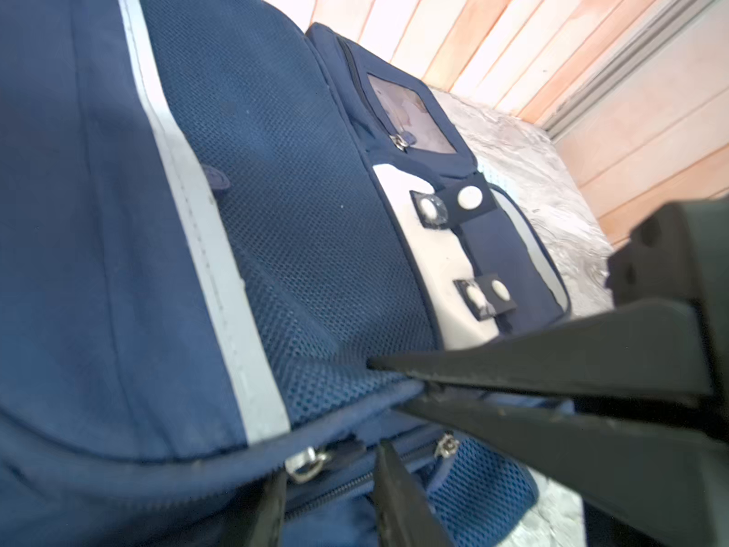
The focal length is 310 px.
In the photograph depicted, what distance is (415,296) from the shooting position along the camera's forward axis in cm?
14.7

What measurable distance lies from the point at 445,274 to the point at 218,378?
0.423ft

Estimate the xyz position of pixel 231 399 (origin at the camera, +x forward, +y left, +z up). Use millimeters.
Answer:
(69, 32, -28)

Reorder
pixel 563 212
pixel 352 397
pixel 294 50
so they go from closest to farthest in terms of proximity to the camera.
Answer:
1. pixel 352 397
2. pixel 294 50
3. pixel 563 212

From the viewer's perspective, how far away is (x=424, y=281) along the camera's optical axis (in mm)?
157

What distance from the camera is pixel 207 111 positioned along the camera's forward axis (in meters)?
0.125

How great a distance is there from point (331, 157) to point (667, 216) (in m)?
0.130

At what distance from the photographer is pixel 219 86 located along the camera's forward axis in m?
0.137

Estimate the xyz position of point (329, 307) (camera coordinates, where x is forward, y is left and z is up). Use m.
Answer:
(0.115, 0.014, -0.012)

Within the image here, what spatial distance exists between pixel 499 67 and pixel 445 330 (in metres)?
0.593

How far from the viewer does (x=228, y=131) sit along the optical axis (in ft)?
0.421

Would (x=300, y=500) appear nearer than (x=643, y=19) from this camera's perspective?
Yes

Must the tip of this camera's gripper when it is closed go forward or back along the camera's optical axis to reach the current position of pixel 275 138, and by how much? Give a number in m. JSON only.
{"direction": "forward", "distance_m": 0.052}

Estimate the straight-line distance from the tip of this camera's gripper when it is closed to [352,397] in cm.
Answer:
2.0

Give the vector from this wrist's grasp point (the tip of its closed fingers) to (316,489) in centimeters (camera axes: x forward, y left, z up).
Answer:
(0.2, 0.3, -1.1)

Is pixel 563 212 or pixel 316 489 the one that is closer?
pixel 316 489

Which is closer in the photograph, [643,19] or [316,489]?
[316,489]

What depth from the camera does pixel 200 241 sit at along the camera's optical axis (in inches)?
3.14

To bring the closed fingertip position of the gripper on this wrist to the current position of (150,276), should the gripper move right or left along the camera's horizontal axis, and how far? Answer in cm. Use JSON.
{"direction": "left", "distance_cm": 4.0}

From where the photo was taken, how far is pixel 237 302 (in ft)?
0.262

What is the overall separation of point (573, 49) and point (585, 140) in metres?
0.169

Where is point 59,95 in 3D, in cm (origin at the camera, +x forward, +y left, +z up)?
(8.4, 9.3, 5.1)

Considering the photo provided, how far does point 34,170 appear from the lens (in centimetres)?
6.9

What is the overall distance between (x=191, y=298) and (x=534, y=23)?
0.667m

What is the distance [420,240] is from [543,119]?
688mm

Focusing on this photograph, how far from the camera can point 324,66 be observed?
0.197 meters

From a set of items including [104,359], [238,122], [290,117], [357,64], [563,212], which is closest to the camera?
[104,359]
